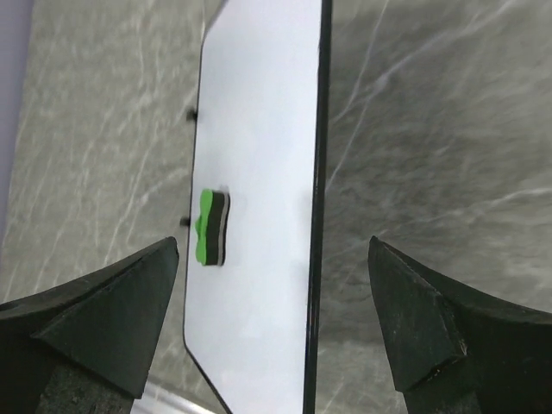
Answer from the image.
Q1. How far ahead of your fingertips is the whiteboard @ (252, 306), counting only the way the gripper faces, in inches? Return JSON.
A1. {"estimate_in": 1.0}

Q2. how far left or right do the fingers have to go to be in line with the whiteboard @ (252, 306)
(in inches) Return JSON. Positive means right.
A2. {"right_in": -0.7}

